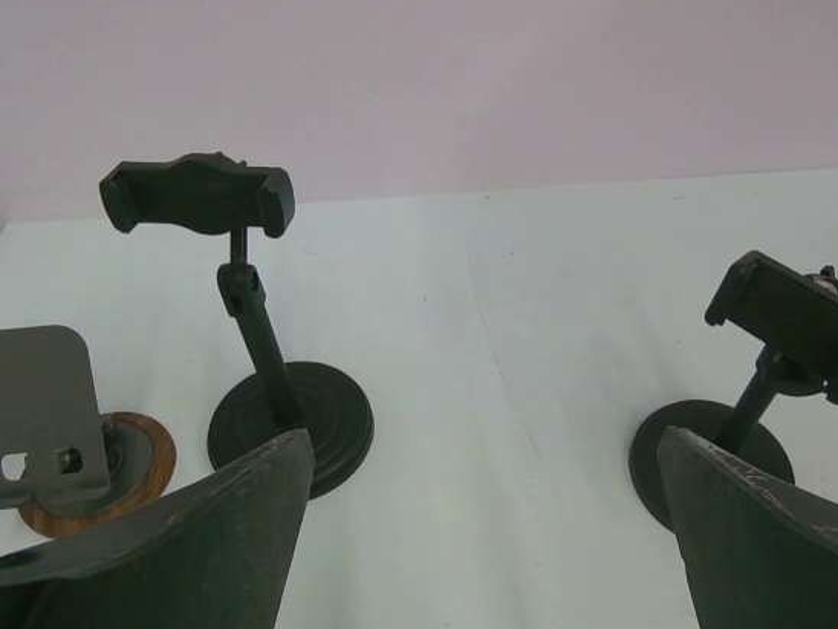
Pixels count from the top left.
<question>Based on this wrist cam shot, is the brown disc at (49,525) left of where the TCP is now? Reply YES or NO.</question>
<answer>YES</answer>
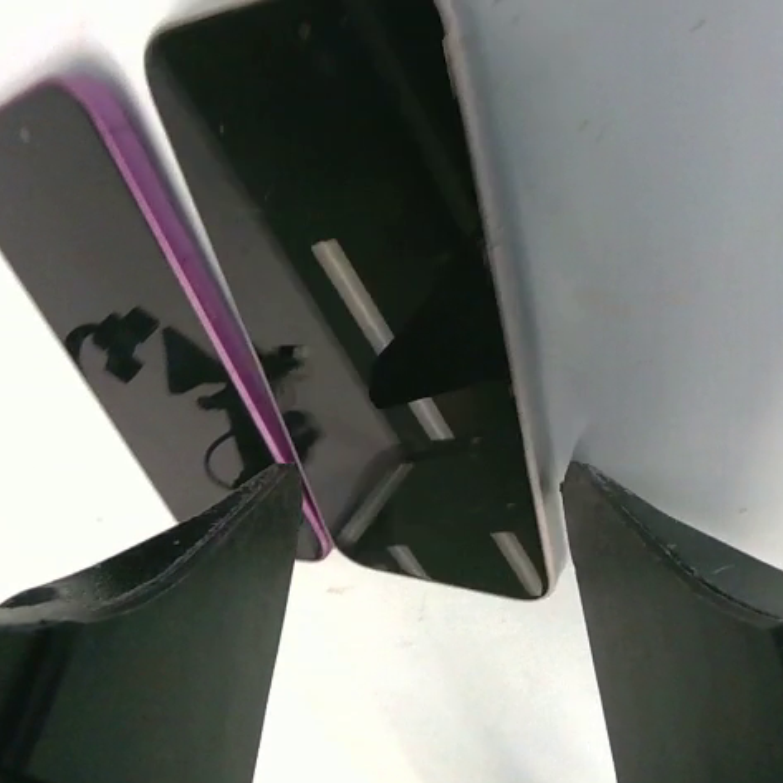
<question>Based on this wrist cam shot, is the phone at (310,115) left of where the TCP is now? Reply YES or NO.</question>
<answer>YES</answer>
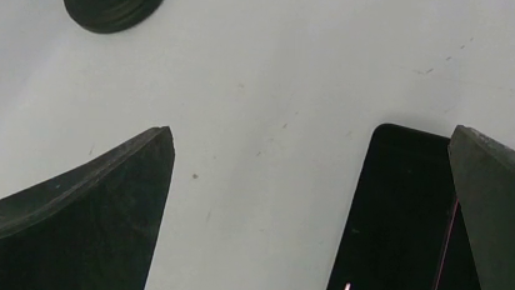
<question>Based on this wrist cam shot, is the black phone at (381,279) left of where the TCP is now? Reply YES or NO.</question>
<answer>NO</answer>
